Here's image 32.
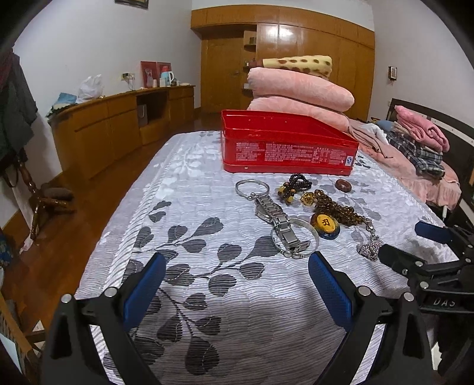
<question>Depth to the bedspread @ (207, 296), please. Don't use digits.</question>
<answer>Five inches.</answer>
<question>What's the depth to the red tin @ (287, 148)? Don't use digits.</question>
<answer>Ten inches.</answer>
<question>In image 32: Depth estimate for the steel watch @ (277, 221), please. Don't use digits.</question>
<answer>Seven inches.</answer>
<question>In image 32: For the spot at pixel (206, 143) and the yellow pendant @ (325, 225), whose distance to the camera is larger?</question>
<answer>The spot at pixel (206, 143).</answer>
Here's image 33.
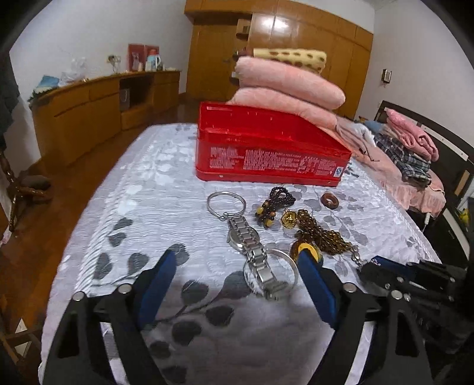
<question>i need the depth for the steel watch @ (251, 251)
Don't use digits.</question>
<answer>Six inches.</answer>
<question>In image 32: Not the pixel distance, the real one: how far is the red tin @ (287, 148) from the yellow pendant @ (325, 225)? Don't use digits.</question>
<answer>Five inches.</answer>
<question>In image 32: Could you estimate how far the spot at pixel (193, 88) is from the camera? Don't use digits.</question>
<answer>Ninety-six inches.</answer>
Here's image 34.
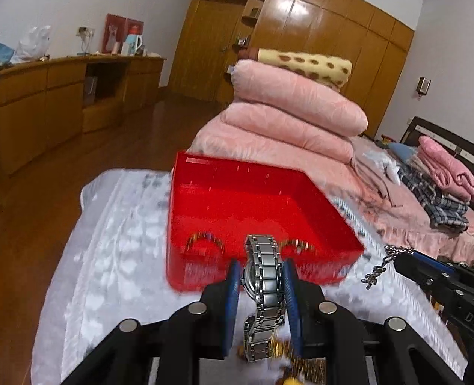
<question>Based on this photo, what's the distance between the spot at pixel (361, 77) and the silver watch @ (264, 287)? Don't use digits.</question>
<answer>One hundred forty-four inches.</answer>
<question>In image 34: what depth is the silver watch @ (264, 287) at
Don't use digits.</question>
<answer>Four inches.</answer>
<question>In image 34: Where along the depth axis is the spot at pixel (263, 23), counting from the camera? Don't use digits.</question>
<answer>One hundred three inches.</answer>
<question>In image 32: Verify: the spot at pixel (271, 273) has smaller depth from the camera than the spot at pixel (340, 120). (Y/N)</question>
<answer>Y.</answer>
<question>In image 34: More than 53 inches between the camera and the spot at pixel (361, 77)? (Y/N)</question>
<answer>Y.</answer>
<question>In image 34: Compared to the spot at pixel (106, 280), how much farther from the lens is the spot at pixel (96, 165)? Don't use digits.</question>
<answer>Forty-one inches.</answer>
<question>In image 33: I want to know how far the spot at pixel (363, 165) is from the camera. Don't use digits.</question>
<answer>Thirty-one inches.</answer>
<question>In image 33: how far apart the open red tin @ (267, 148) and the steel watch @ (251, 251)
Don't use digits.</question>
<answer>Five inches.</answer>
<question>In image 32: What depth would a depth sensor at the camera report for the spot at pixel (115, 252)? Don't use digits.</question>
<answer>Six inches.</answer>
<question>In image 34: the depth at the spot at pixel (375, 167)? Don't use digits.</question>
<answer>Thirty-nine inches.</answer>
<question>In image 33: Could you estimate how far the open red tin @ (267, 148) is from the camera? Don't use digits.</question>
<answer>Nine inches.</answer>
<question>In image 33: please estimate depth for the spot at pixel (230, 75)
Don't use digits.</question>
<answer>One hundred twenty inches.</answer>
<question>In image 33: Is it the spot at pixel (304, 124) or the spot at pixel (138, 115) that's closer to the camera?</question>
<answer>The spot at pixel (304, 124).</answer>
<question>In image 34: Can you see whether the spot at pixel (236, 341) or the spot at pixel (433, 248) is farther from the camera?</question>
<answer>The spot at pixel (433, 248).</answer>
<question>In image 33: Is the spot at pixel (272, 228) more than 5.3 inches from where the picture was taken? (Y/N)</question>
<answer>Y.</answer>
